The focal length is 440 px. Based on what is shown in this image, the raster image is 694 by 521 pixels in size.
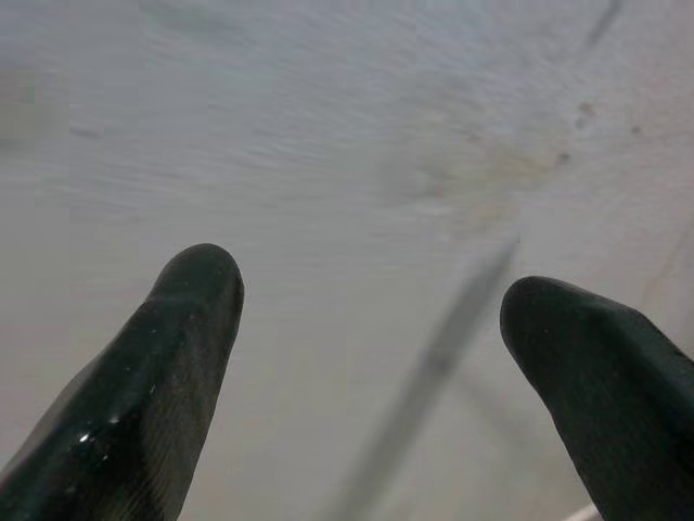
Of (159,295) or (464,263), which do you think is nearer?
(159,295)

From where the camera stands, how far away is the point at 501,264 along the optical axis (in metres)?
0.243

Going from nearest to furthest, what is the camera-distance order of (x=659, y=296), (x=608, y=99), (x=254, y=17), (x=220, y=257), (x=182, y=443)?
(x=182, y=443) < (x=220, y=257) < (x=254, y=17) < (x=608, y=99) < (x=659, y=296)

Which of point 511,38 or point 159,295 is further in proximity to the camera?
point 511,38

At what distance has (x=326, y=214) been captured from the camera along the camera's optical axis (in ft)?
0.588

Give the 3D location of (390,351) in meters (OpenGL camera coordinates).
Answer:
(0.023, -0.053, -0.245)

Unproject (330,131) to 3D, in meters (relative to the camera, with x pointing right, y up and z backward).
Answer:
(-0.007, 0.045, -0.160)

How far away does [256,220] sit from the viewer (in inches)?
6.59

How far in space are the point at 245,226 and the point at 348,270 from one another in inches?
2.13

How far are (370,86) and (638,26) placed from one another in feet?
0.423

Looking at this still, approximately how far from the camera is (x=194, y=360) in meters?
0.070

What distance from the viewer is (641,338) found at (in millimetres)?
69

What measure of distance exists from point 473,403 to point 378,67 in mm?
251

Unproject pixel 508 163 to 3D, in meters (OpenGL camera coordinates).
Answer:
(0.074, 0.043, -0.205)

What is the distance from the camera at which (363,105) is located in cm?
16.0

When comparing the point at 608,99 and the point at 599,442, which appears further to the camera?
the point at 608,99

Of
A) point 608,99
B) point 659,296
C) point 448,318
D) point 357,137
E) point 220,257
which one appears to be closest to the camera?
point 220,257

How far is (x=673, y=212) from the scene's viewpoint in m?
0.290

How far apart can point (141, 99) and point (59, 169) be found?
1.28 inches

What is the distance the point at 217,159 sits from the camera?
0.488 ft

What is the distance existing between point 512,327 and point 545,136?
0.452 ft

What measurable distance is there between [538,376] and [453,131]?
120mm

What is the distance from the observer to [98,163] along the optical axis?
0.135 metres
